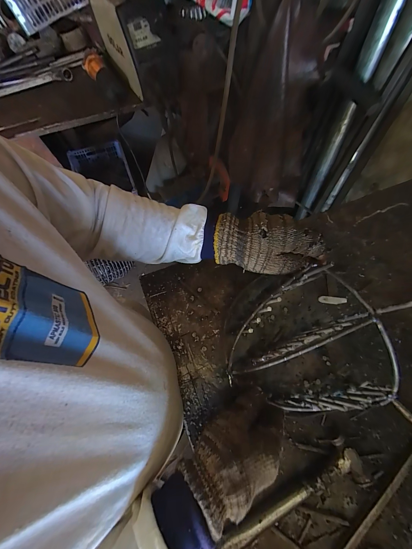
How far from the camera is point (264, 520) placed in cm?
27.8

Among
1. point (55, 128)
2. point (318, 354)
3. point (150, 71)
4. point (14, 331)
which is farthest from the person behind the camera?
point (55, 128)

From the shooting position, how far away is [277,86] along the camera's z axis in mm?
690

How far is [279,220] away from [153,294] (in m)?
0.24

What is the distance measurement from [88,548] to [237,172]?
1.12m

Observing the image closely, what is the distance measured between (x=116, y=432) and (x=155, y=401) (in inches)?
2.02

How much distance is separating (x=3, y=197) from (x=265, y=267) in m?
0.28

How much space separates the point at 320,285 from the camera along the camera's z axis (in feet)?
1.33

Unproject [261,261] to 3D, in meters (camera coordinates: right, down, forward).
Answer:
(0.077, -0.019, 0.308)

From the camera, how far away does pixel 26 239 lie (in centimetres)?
16.9

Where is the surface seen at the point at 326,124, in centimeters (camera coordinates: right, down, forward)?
(56.1, -69.5, 101.8)

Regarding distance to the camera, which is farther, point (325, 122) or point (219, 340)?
point (325, 122)

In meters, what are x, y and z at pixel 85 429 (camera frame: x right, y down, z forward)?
(-0.094, 0.121, 0.172)

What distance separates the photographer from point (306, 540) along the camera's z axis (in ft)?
0.93

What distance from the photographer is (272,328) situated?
37.9cm

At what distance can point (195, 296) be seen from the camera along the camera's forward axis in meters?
0.39

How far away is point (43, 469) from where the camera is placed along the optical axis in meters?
0.14

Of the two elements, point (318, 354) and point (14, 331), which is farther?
point (318, 354)

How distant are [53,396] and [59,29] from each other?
137.2 centimetres

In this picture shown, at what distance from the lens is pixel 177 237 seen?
0.31 m

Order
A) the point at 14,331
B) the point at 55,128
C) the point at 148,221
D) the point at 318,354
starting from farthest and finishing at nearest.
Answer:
the point at 55,128
the point at 318,354
the point at 148,221
the point at 14,331

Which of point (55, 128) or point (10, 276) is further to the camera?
point (55, 128)

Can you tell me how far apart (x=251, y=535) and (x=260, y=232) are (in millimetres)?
382
